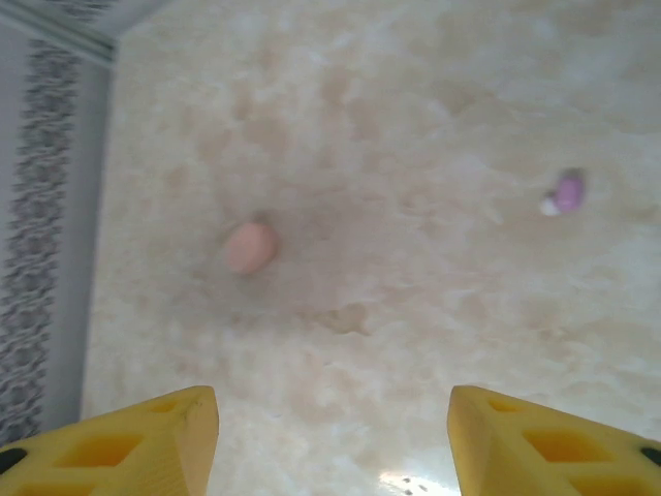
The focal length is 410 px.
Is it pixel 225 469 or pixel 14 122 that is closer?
pixel 225 469

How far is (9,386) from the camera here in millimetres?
633

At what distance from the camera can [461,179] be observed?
30.0cm

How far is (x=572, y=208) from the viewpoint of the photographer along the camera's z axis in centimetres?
25.4

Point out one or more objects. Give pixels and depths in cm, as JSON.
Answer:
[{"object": "purple earbud", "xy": [567, 191], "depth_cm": 25.4}, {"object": "marbled tabletop", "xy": [412, 94], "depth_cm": 33.2}, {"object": "pale pink earbud", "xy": [252, 246], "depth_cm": 39.7}]

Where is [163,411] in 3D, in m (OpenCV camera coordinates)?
(-0.032, 0.031, 0.078)

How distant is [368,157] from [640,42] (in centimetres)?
19.4

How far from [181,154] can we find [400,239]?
349mm

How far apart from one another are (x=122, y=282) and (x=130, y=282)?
0.03m

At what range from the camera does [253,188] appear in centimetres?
44.1

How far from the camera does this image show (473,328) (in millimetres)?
285

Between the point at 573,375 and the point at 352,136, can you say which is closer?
the point at 573,375

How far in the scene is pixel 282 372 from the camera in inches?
15.44

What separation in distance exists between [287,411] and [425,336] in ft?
0.53

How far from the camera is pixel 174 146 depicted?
548mm

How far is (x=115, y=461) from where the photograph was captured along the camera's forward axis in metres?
0.07

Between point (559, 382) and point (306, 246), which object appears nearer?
point (559, 382)

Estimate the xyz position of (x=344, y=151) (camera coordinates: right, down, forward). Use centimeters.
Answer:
(1.2, -9.2, 36.9)
